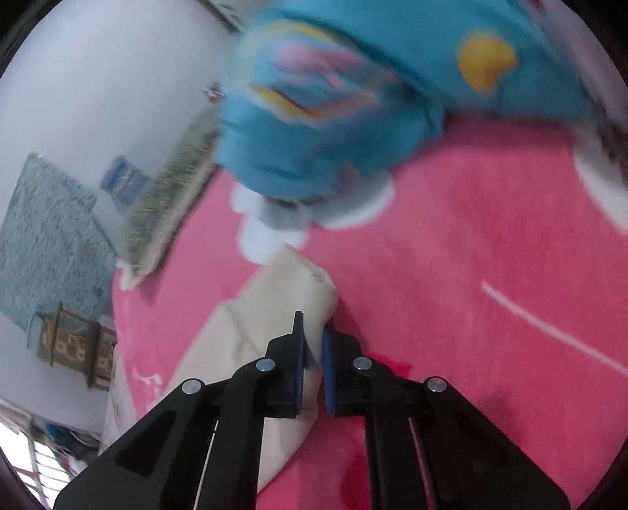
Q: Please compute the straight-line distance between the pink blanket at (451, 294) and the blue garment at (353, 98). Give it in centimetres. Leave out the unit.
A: 13.6
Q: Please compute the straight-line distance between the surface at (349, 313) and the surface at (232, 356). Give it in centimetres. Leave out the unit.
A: 8.9
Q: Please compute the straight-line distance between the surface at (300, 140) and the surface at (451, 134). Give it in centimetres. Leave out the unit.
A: 14.0
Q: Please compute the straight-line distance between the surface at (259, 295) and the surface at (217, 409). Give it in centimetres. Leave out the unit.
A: 11.3
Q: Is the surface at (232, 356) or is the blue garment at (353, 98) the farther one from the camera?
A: surface at (232, 356)
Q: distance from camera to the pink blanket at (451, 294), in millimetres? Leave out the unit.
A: 119
